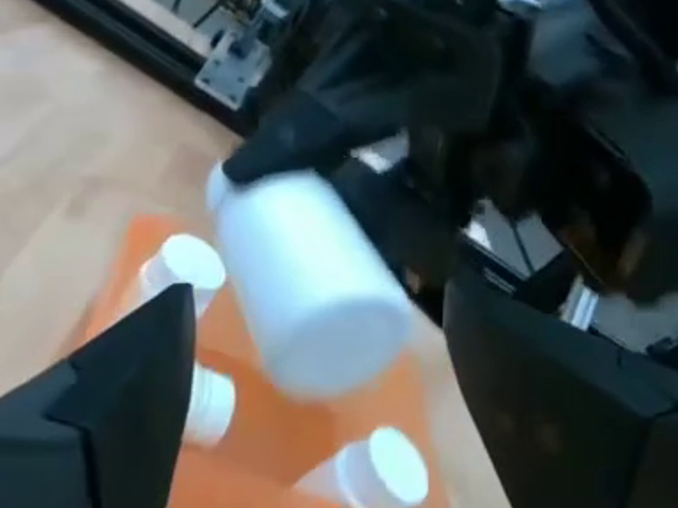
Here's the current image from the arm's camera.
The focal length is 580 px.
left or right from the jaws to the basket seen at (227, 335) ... left
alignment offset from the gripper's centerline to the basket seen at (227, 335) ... left by 3.4 cm, down by 14.9 cm
